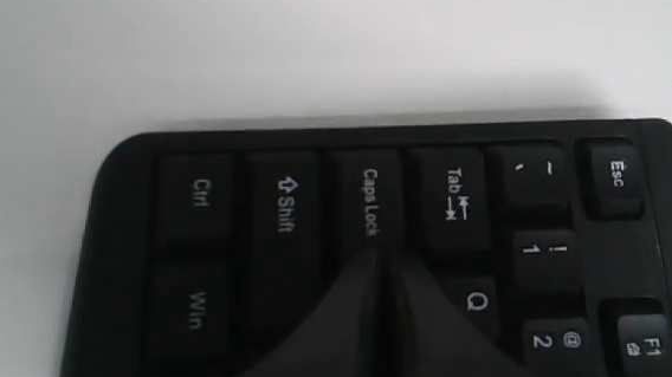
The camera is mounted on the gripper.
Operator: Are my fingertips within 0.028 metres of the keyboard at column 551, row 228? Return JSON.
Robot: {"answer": false}
